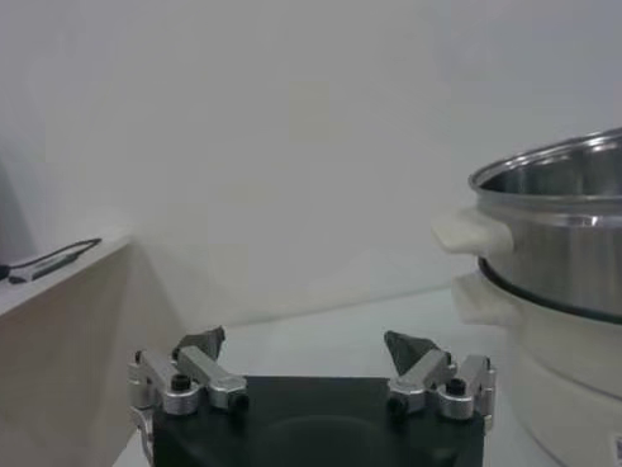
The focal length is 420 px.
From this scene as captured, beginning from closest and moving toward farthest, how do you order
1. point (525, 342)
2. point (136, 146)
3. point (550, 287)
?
point (550, 287) < point (525, 342) < point (136, 146)

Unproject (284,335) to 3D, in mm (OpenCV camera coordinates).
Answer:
(-44, 164, 671)

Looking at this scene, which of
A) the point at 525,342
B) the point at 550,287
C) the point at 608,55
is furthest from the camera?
the point at 608,55

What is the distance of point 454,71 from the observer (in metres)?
0.621

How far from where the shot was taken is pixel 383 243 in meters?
0.692

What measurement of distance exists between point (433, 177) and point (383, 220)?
0.337 ft

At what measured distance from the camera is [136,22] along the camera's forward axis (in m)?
0.649

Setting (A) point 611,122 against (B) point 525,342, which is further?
(A) point 611,122

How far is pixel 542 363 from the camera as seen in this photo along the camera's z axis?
31.2cm

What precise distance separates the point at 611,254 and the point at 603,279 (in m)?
0.016

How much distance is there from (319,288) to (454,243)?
16.98 inches

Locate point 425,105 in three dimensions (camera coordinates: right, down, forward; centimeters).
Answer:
(17.1, -19.2, 63.6)

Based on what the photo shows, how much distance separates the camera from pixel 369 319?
2.156 feet

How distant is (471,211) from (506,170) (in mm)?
96

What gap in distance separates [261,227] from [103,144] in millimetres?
310

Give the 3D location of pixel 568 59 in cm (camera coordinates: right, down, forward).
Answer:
(36.1, -24.5, 59.9)

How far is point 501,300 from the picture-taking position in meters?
0.327

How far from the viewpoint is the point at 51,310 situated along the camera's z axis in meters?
0.789

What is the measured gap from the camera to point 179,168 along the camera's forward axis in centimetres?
69.7

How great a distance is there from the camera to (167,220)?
28.34 inches

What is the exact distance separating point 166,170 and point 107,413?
52.6 centimetres

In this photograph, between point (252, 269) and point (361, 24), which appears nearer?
point (361, 24)

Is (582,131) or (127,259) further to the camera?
(127,259)
